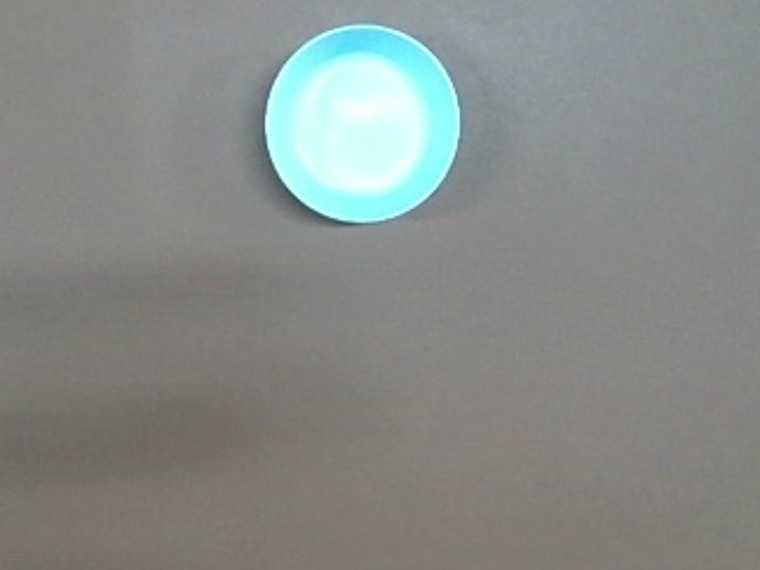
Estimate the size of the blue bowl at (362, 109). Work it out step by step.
Actual span ≈ 12.3 cm
Opposite edges: (362, 24), (362, 221)
Span in the image = 221 - 24 = 197 px
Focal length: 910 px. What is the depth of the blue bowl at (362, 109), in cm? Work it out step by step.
Depth = focal length × actual span / span in the image = 910 × 12.3 / 197 = 56.8 cm
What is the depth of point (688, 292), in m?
0.616
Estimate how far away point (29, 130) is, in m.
0.599
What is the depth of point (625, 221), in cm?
60.8
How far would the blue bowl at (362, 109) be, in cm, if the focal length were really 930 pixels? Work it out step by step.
Depth = focal length × actual span / span in the image = 930 × 12.3 / 197 = 58.1 cm
